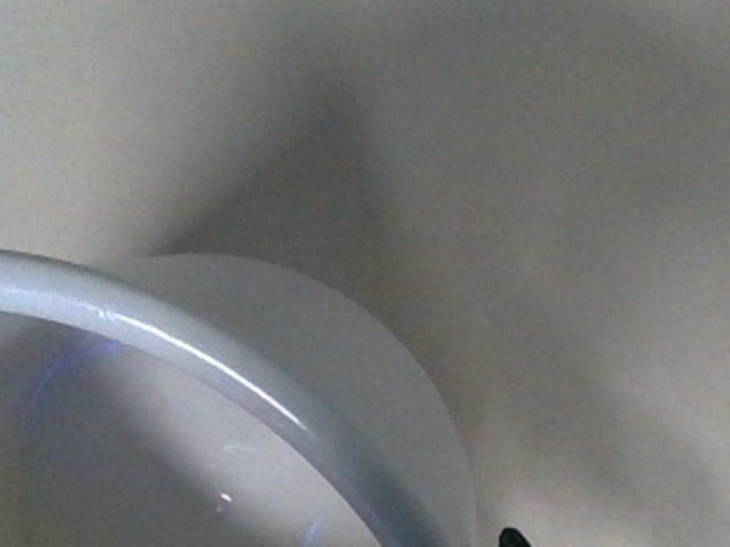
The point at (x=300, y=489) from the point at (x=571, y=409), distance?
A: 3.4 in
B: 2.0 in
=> B
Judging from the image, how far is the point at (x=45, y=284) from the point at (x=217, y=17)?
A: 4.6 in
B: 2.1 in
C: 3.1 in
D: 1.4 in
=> A
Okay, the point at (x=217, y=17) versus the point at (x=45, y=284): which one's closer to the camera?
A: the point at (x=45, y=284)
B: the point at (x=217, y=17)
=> A
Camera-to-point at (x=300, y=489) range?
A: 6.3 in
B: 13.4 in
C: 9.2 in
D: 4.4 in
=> A
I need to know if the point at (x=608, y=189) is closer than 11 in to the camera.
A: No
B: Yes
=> B
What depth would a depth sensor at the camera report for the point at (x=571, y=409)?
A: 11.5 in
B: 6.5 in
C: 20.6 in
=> B
